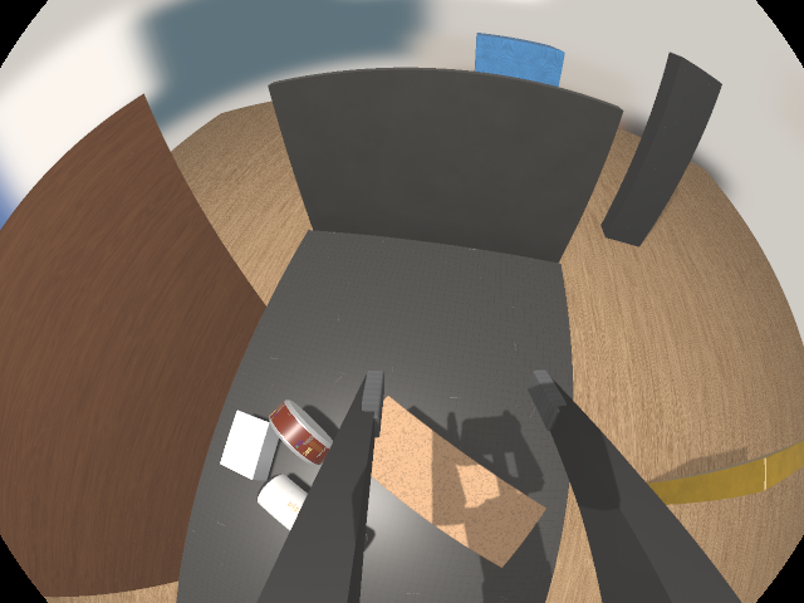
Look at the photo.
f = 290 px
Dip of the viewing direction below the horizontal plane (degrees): 56
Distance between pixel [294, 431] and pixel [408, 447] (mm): 126
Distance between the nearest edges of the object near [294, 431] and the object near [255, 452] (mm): 8
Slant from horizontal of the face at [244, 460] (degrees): 0
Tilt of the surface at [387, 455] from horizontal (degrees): 0
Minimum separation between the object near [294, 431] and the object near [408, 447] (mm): 25
